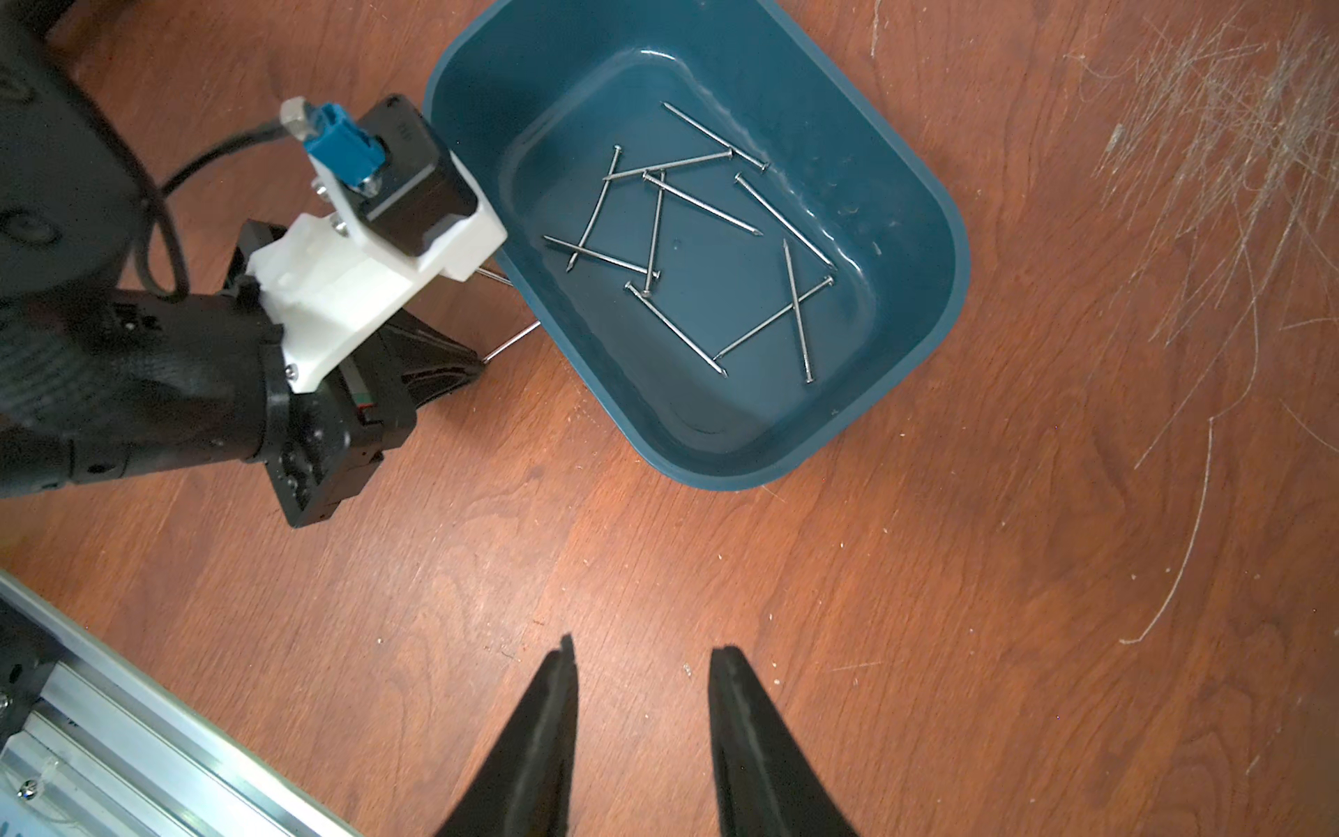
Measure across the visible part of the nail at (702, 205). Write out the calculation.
Actual size: about 7.5 cm
Edge pixels: (642, 174), (761, 235)
Size in pixels = sqrt((761 - 642)^2 + (235 - 174)^2) = 134 px
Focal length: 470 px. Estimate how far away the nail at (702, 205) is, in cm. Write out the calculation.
Depth = focal length * actual size / size in pixels = 470 * 7.5 / 134 = 26.3 cm
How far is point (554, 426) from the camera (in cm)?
26.6
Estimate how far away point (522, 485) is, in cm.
26.5
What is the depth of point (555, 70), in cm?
26.5
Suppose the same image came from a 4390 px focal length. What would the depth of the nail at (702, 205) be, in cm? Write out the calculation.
Depth = focal length * actual size / size in pixels = 4390 * 7.5 / 134 = 245.7 cm
